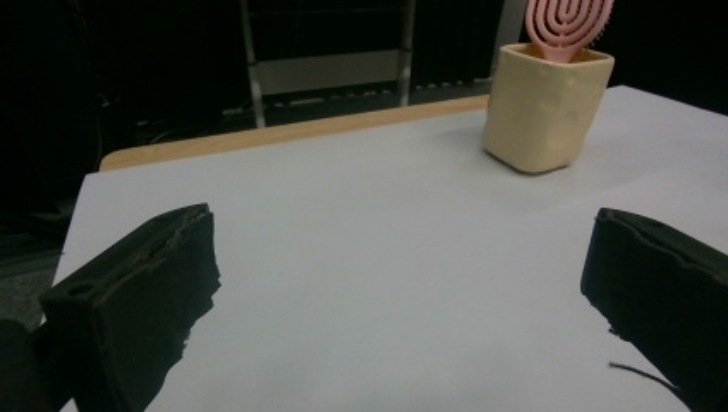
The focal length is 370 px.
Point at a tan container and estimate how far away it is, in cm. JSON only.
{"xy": [546, 93], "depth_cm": 32.7}
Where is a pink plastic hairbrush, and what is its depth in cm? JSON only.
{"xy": [565, 21], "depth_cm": 35.0}
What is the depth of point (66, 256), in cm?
26.6
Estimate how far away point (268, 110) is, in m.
2.070
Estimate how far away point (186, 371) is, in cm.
19.6
